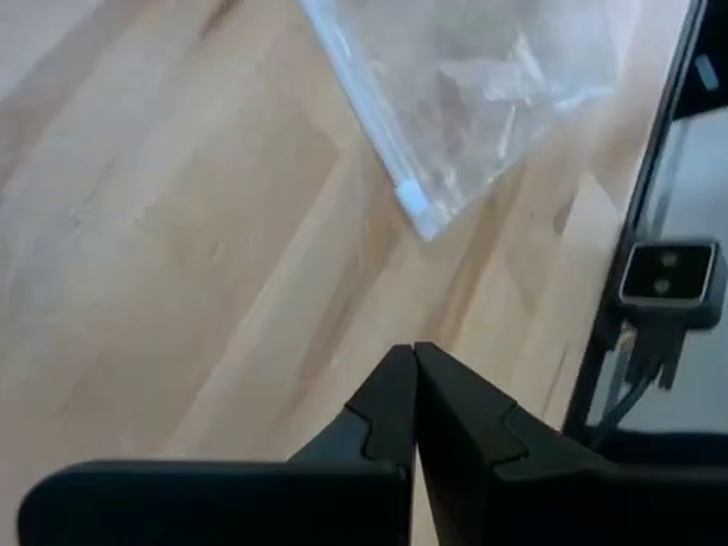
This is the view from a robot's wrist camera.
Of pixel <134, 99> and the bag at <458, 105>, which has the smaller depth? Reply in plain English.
I'd say pixel <134, 99>.
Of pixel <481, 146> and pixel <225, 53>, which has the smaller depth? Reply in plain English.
I'd say pixel <225, 53>.
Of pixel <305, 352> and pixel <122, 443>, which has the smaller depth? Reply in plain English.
I'd say pixel <122, 443>.
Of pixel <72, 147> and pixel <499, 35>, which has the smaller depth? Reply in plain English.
I'd say pixel <72, 147>.
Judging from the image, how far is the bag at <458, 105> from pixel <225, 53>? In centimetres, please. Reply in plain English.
That's roughly 11 cm.
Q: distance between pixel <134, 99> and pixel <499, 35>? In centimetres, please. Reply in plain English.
About 18 cm.
